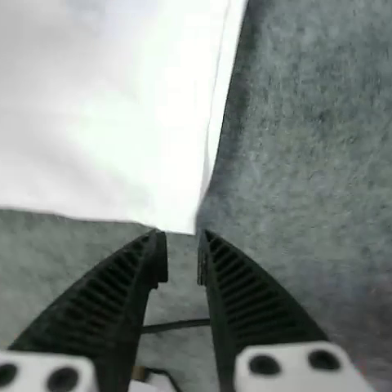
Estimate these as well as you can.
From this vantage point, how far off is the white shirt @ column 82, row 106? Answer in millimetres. 191 mm.
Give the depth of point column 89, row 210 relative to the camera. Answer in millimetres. 209 mm.
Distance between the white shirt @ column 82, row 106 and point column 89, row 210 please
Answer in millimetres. 57 mm.
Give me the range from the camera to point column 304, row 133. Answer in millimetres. 196 mm.
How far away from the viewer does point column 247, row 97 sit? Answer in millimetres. 190 mm.
